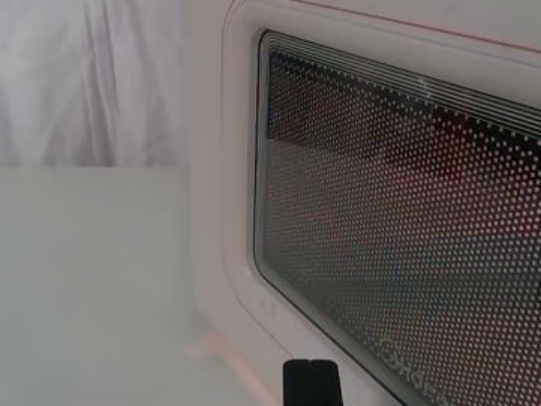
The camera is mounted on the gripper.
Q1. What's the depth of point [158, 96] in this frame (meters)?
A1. 0.679 m

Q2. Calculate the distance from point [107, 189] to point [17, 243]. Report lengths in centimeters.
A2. 11.7 cm

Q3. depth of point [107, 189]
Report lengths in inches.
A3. 23.0 in

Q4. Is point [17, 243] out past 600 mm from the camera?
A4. nope

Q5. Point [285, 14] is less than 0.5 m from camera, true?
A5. yep

